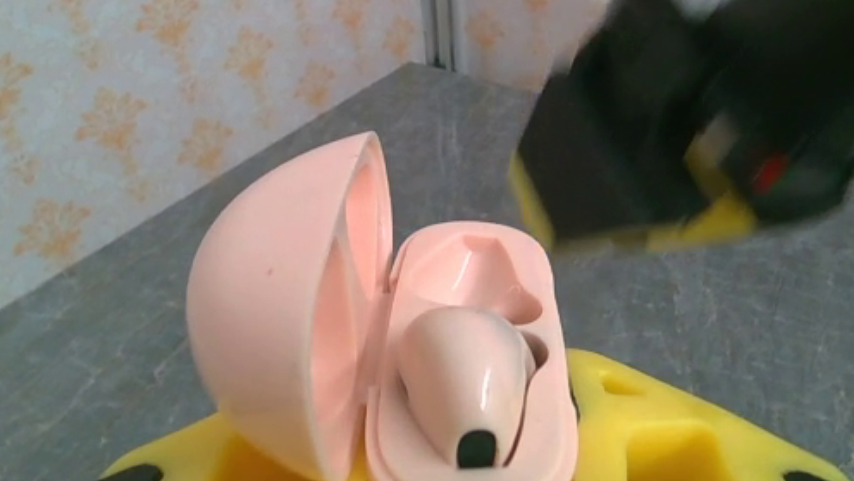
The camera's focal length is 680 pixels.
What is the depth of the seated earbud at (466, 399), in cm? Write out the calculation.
True size ~ 1.4 cm
Opposite edges: (466, 307), (466, 468)
Size in the image = 468 - 307 = 161 px
Depth = focal length * true size / size in the image = 680 * 1.4 / 161 = 5.9 cm
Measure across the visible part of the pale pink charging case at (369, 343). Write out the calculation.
True size ~ 3.9 cm
Opposite edges: (191, 343), (562, 343)
Size in the image = 562 - 191 = 371 px
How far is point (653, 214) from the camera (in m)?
0.19
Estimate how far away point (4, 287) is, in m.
0.49
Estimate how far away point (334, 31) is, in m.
0.72
